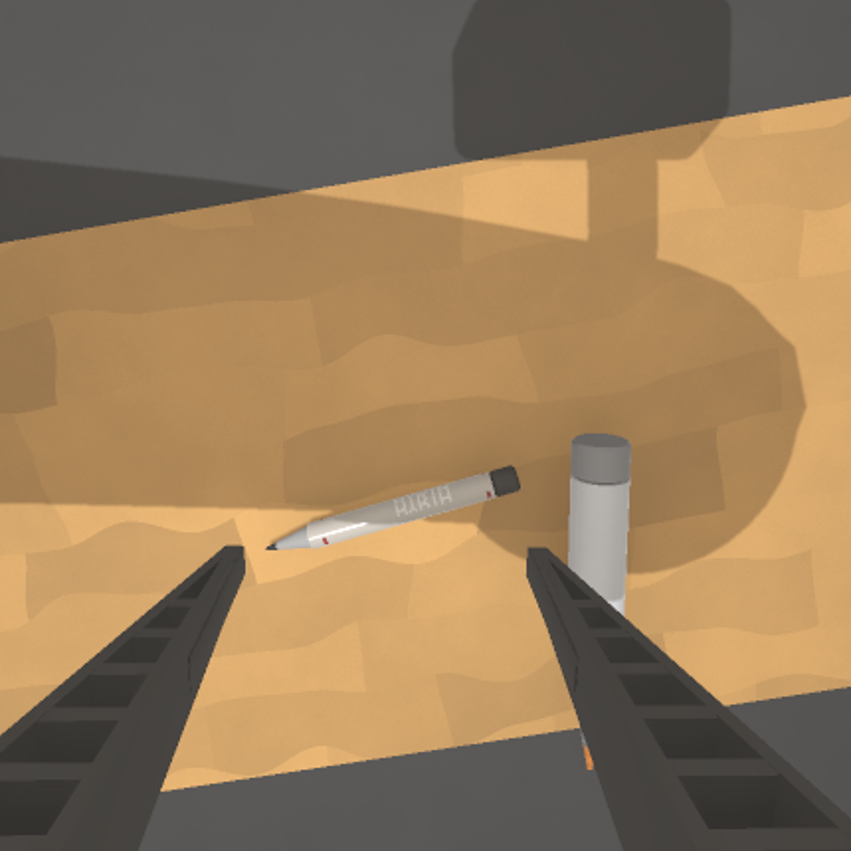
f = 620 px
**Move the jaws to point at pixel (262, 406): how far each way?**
It needs 4.2 centimetres to the left and 2.1 centimetres up.

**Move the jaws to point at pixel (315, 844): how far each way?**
It needs 2.9 centimetres to the left and 15.2 centimetres down.

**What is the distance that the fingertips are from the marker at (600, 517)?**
Around 8.1 centimetres to the marker at (600, 517).

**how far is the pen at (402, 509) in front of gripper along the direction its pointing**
That'd be 5.5 centimetres.

